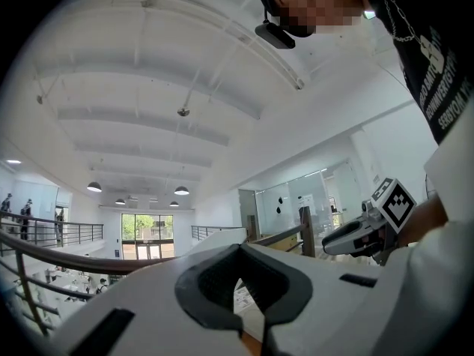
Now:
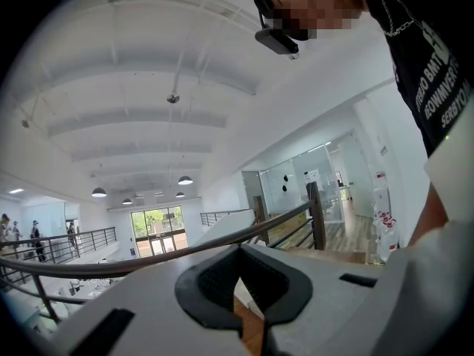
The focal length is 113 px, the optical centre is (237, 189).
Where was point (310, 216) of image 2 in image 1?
[301, 239]
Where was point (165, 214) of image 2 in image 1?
[156, 221]
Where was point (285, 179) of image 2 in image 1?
[280, 201]
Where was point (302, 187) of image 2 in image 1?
[295, 211]
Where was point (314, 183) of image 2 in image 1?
[307, 207]
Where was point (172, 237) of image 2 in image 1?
[159, 245]
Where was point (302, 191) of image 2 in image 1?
[295, 214]
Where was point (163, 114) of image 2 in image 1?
[171, 124]
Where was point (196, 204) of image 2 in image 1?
[188, 216]
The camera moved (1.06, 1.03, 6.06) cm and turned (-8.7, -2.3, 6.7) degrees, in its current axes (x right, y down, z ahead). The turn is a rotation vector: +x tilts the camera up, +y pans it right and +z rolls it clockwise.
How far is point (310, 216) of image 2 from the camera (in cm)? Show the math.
Match in image 1: (301, 239)
Lens distortion: too large to triangulate
Depth by eye ≈ 147.0 cm
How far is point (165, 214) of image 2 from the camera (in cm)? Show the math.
Match in image 1: (156, 221)
Lens distortion: too large to triangulate
Depth by eye ≈ 630.4 cm
